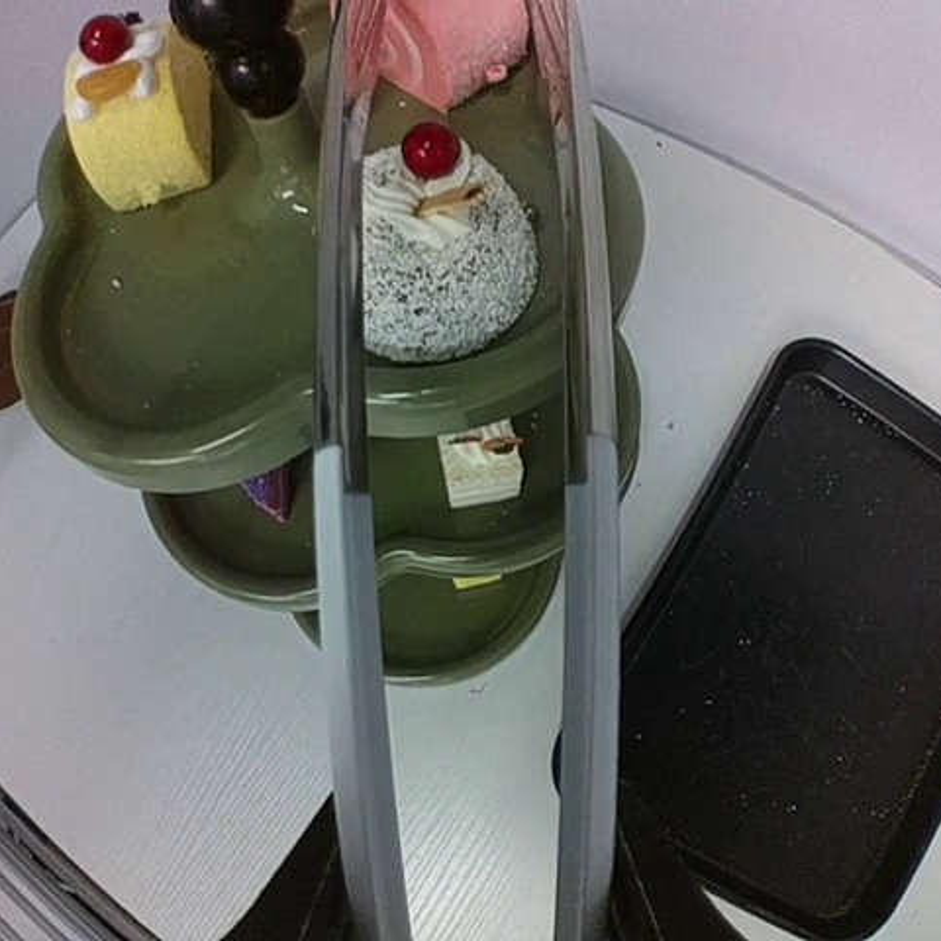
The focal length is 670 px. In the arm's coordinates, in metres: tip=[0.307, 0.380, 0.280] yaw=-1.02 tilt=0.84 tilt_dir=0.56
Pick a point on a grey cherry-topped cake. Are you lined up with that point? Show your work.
Grey cherry-topped cake: at (445, 253)
Where the gripper would land, going straight down: (491, 753)
Offset right in the picture ≈ -0.006 m
Offset up in the picture ≈ 0.107 m
Picture right, in the arm's axes = (cos(yaw), sin(yaw)) = (cos(-1.02), sin(-1.02)) = (0.523, -0.852)
Picture up, in the arm's axes = (-sin(yaw), cos(yaw)) = (0.852, 0.523)
Move = offset right × picture right + offset up × picture up = -0.006 × (0.523, -0.852) + 0.107 × (0.852, 0.523) = (0.088, 0.061) m
New position = tip + move = (0.307, 0.380) + (0.088, 0.061) = (0.395, 0.441) m
Length of the move = √(0.088² + 0.061²) = 0.107 m
Lined up (within 0.02 m)? 0.107 ≥ 0.02, so no
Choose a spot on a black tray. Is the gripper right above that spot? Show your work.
Black tray: at (834, 647)
Where the gripper would land, going straight down: (491, 753)
Offset right in the picture ≈ 0.213 m
Offset up in the picture ≈ 0.046 m
Picture right, in the arm's axes = (cos(yaw), sin(yaw)) = (cos(-1.02), sin(-1.02)) = (0.523, -0.852)
Picture up, in the arm's axes = (-sin(yaw), cos(yaw)) = (0.852, 0.523)
Move = offset right × picture right + offset up × picture up = 0.213 × (0.523, -0.852) + 0.046 × (0.852, 0.523) = (0.151, -0.157) m
New position = tip + move = (0.307, 0.380) + (0.151, -0.157) = (0.458, 0.223) m
Length of the move = √(0.151² + (-0.157)²) = 0.218 m
Lined up (within 0.02 m)? 0.218 ≥ 0.02, so no
